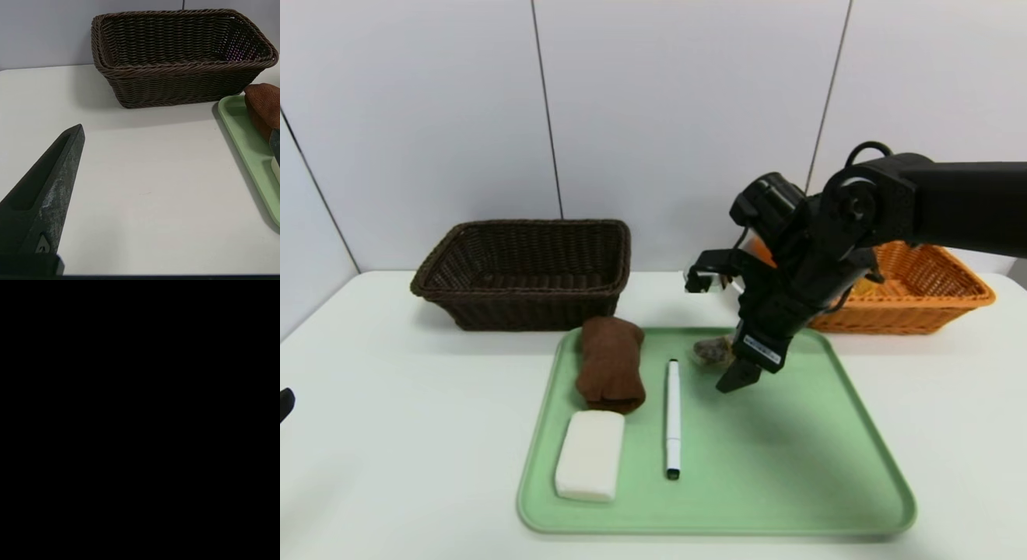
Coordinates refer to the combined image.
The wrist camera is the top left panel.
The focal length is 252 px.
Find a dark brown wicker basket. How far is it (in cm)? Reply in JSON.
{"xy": [181, 54], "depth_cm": 54.7}
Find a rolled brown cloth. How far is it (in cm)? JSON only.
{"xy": [278, 112], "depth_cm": 36.3}
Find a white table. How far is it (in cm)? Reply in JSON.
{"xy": [142, 163], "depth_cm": 37.0}
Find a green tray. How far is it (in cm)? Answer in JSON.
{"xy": [247, 152], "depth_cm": 38.6}
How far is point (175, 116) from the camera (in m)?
0.442
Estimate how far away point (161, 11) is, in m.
0.489
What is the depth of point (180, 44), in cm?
53.3
